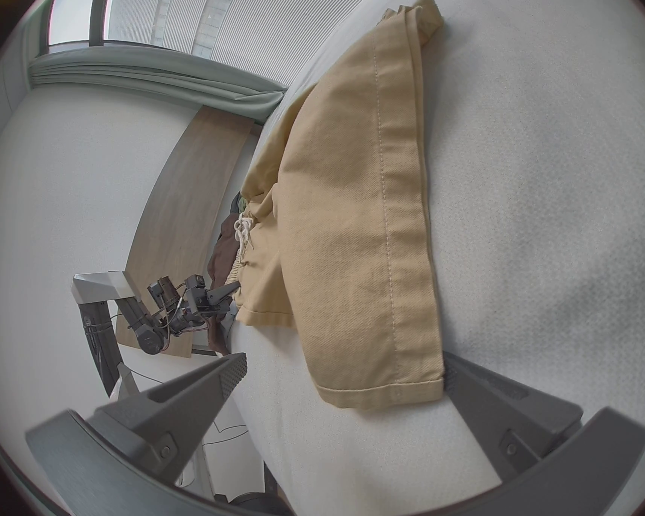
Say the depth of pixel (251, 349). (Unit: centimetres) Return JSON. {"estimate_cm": 27.1}
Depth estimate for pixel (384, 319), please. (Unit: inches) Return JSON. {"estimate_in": 2.9}
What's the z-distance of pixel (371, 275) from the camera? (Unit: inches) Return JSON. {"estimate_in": 3.1}
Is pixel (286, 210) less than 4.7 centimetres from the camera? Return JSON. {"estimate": false}
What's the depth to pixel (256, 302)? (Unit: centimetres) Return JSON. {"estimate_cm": 15.9}
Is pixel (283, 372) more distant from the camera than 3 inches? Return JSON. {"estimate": true}
